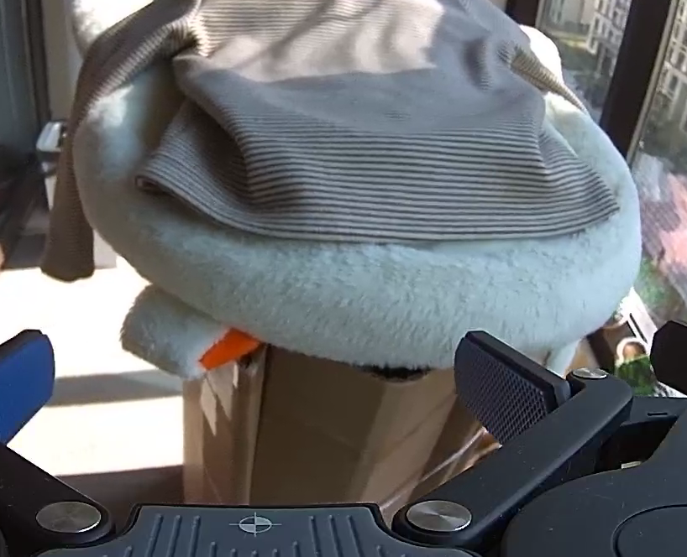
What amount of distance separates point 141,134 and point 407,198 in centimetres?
19.4

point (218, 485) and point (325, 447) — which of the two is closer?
point (325, 447)

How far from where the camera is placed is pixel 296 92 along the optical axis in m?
0.40

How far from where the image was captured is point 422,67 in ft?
1.51

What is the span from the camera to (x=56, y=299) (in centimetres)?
154.4

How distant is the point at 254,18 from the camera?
0.48 metres

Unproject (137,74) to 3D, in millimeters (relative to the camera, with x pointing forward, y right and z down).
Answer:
(463, -163, -162)

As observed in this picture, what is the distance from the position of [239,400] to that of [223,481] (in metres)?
0.14

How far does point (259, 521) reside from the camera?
6.5cm

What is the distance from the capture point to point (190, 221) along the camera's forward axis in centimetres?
33.4

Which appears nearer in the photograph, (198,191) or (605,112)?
(198,191)

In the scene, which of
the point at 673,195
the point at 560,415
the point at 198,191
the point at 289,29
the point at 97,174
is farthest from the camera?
the point at 673,195

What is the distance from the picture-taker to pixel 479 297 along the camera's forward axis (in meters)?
0.34

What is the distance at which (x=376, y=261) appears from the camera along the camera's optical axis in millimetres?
327

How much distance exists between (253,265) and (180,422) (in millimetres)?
1148

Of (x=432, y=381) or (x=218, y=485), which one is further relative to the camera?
(x=218, y=485)

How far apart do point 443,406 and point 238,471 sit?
0.17 m

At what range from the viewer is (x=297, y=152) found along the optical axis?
33.4 cm

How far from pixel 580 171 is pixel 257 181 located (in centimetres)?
22.6

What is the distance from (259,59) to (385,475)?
1.082 ft

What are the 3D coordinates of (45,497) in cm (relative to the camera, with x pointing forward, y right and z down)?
(6.6, -3.4, 2.7)

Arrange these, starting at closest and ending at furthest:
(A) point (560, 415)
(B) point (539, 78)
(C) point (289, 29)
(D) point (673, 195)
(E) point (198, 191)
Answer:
(A) point (560, 415) → (E) point (198, 191) → (C) point (289, 29) → (B) point (539, 78) → (D) point (673, 195)

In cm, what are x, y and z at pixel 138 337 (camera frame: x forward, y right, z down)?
(34.2, -11.4, 3.5)
